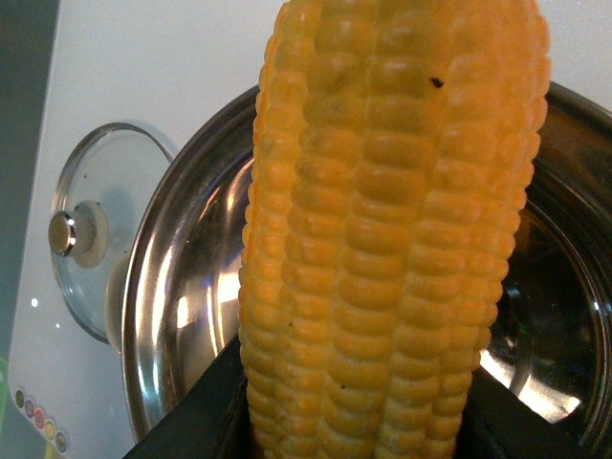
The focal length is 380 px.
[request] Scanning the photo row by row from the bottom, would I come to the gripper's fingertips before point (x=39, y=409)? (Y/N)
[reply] N
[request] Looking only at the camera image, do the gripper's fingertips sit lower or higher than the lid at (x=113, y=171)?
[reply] lower
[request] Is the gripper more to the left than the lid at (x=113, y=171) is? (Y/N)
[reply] N
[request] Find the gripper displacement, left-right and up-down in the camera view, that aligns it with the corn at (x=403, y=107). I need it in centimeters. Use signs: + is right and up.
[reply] (+0.6, +5.8)
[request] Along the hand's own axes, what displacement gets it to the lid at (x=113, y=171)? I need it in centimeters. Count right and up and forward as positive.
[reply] (-21.2, -7.3, +30.1)
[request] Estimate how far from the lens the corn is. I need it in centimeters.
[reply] 5.6
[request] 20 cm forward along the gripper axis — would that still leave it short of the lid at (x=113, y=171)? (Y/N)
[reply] Y
